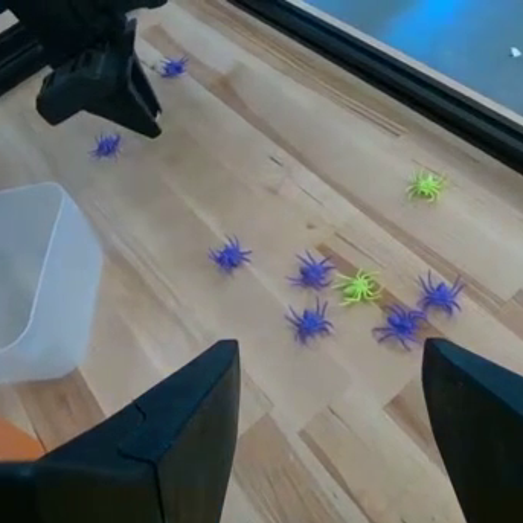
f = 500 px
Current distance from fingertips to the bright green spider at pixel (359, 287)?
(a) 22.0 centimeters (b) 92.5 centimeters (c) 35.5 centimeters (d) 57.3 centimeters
(a) 22.0 centimeters
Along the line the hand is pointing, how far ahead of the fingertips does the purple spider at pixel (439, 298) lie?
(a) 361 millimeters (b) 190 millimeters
(b) 190 millimeters
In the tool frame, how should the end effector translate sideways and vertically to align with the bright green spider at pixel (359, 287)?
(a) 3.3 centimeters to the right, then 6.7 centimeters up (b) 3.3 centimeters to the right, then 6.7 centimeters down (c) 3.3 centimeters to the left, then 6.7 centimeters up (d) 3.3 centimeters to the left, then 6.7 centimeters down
(b) 3.3 centimeters to the right, then 6.7 centimeters down
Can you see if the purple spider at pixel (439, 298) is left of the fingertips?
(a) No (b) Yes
(a) No
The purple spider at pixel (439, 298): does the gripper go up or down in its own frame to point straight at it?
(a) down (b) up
(a) down
